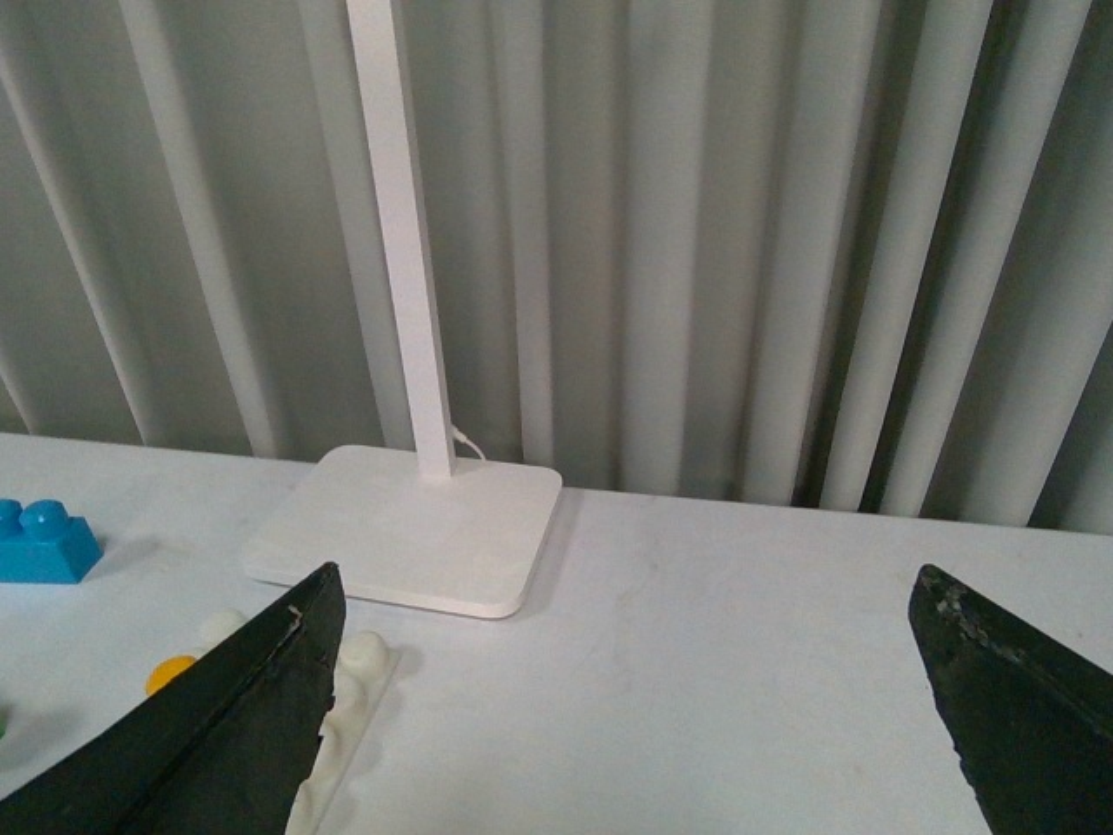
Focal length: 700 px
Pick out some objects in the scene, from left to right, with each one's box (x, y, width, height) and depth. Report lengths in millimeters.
blue toy block: [0, 499, 103, 85], 462 mm
white desk lamp: [245, 0, 317, 618], 510 mm

